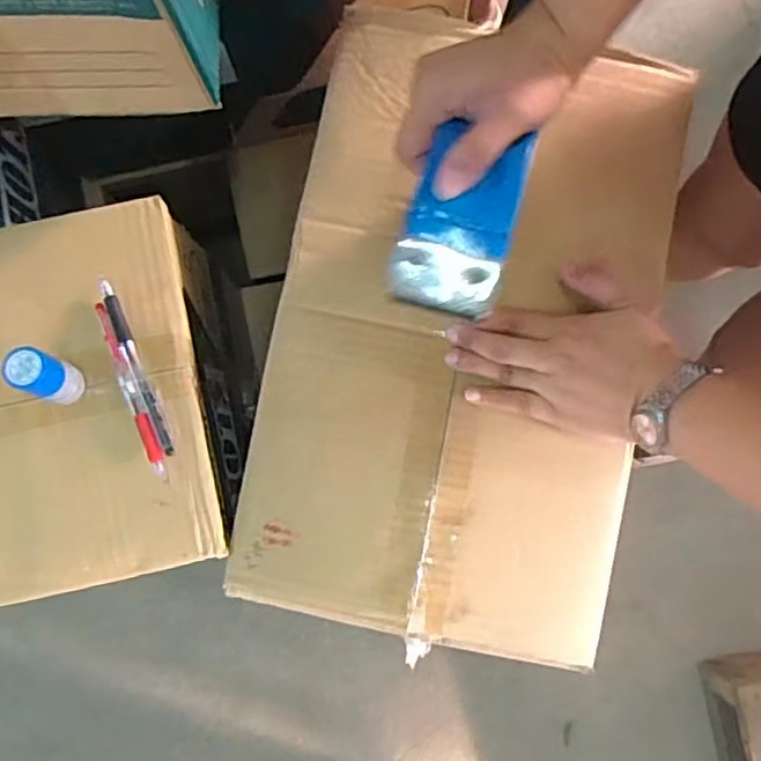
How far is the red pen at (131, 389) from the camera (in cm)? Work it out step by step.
Edge pixels: (97, 302), (163, 476)
Actual size across the view ≈ 13.0 cm
Size in the image = √((163 - 97)² + (476 - 302)²) = 186 px
Focal length ≈ 720 px
Distance from the camera = focal length · actual size / size in the image = 720 · 13.0 / 186 = 50.3 cm
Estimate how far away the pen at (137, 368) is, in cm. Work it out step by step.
Edge pixels: (103, 280), (170, 456)
Actual size across the view ≈ 13.2 cm
Size in the image = √((170 - 103)² + (456 - 280)²) = 188 px
Distance from the camera = focal length · actual size / size in the image = 720 · 13.2 / 188 = 50.6 cm
